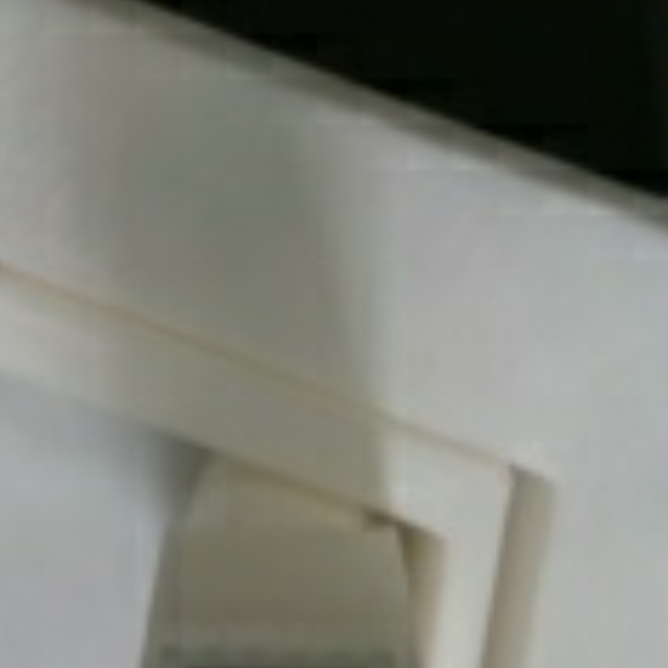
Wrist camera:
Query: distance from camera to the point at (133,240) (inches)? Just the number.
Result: 4.3
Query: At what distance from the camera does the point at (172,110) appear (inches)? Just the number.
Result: 4.2
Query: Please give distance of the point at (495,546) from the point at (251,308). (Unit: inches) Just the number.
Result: 1.4
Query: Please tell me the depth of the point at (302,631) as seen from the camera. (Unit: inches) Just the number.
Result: 3.9
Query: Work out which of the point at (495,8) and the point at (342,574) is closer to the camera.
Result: point at (342,574)
